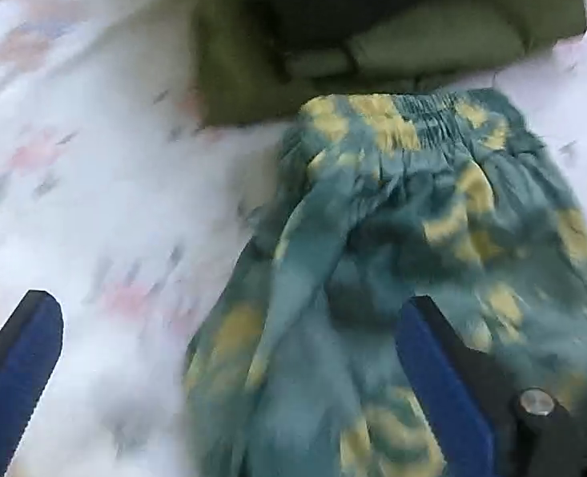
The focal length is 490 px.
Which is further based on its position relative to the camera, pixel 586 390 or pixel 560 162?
pixel 560 162

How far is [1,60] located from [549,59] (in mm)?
359

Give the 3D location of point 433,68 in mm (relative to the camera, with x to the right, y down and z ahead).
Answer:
(81, -93, 260)

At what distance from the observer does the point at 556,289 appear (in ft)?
0.790

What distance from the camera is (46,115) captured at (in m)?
0.232

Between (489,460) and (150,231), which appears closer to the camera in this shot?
(489,460)

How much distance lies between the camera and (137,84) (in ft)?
0.810

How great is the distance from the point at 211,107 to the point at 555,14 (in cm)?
23.7

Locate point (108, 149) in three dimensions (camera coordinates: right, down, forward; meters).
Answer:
(-0.094, -0.044, 0.236)

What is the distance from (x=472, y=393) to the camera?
0.085m

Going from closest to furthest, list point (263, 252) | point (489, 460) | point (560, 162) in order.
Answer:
1. point (489, 460)
2. point (263, 252)
3. point (560, 162)

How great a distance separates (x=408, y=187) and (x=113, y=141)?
0.486ft

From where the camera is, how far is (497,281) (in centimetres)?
23.9

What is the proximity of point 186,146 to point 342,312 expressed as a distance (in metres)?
0.113

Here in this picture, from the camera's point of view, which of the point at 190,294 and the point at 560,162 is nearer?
the point at 190,294

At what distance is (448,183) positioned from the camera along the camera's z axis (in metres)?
0.223

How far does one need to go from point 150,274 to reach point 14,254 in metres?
0.070

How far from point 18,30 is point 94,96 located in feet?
0.227

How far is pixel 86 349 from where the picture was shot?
0.212 m

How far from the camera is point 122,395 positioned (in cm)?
21.1

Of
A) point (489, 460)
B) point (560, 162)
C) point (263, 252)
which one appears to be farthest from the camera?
point (560, 162)

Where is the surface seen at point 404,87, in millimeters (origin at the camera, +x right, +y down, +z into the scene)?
(64, -82, 263)

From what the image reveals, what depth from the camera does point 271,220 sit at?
0.235m
